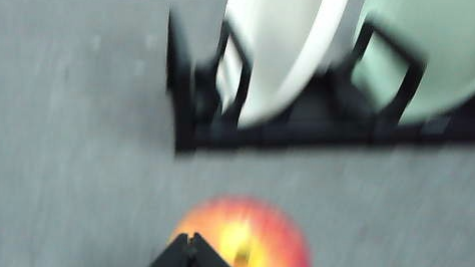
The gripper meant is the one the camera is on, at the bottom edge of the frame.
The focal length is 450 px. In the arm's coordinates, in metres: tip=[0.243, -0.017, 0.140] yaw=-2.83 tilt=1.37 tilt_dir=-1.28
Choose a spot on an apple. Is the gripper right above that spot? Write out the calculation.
Apple: at (254, 236)
Spot straight below the gripper: below the image
Error right in the image ≈ 0.033 m
Error up in the image ≈ 0.071 m
Image right, in the arm's axes = (cos(yaw), sin(yaw)) = (cos(-2.83), sin(-2.83)) = (-0.952, -0.307)
Image up, in the arm's axes = (-sin(yaw), cos(yaw)) = (0.307, -0.952)
Move = error right × image right + error up × image up = 0.033 × (-0.952, -0.307) + 0.071 × (0.307, -0.952) = (-0.010, -0.078) m
New position = tip + move = (0.243, -0.017) + (-0.010, -0.078) = (0.233, -0.095) m
Length of the move = √((-0.010)² + (-0.078)²) = 0.079 m
Lined up (within 0.02 m)? 0.079 ≥ 0.02, so no
